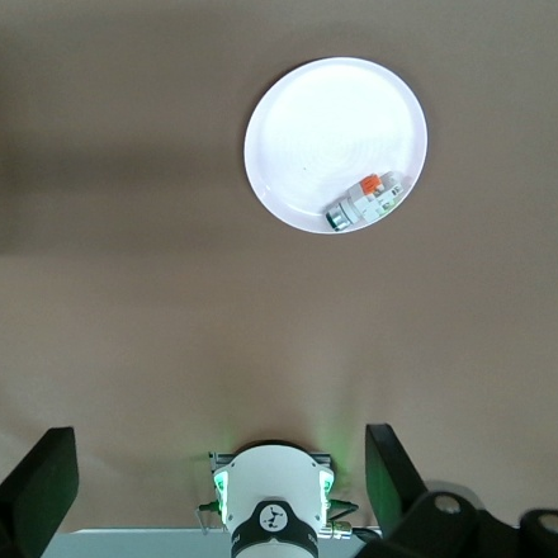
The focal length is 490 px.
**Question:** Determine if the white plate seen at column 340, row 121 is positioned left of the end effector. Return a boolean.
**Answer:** False

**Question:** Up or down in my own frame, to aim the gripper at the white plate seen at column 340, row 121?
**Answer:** Move the gripper up.

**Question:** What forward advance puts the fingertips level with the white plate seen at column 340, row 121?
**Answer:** 35.3 centimeters from the fingertips.

